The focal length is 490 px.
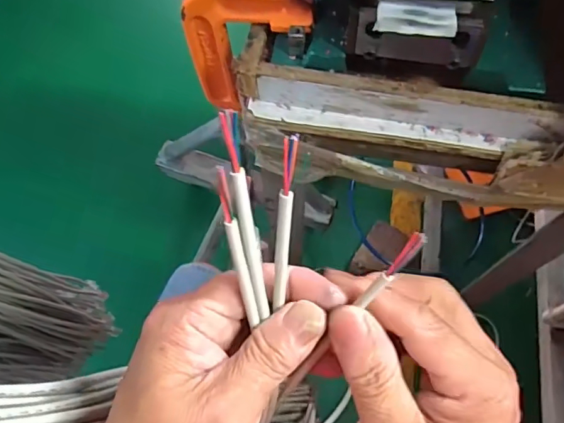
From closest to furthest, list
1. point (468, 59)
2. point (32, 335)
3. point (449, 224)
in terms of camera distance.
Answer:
point (468, 59) → point (32, 335) → point (449, 224)

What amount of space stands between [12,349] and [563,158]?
55.6cm

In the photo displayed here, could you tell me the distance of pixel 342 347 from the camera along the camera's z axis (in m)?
0.217

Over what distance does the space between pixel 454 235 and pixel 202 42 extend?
89.0cm

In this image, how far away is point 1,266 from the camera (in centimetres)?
50.5

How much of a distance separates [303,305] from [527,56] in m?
0.231

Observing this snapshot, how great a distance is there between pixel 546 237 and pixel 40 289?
0.527m

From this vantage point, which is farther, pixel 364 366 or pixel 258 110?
pixel 258 110

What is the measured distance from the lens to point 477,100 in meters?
0.311

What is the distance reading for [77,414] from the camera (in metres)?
0.252

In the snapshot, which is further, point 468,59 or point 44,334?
point 44,334

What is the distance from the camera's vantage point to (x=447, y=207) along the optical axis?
1.116 meters

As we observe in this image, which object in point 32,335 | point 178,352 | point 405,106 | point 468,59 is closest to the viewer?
point 178,352

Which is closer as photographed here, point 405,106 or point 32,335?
point 405,106

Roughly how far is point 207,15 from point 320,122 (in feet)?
0.348

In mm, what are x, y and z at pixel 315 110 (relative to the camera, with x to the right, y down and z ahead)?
(23, -71, 346)

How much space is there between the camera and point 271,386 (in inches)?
8.26

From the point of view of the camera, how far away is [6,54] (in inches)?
52.73

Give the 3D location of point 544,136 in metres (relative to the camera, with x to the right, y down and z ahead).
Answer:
(0.172, -0.049, 0.321)

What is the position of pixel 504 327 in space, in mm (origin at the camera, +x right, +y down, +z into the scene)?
(483, 252, 1064)

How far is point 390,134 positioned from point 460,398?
0.621 feet

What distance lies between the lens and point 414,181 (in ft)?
1.147

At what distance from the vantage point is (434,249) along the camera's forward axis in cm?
90.8
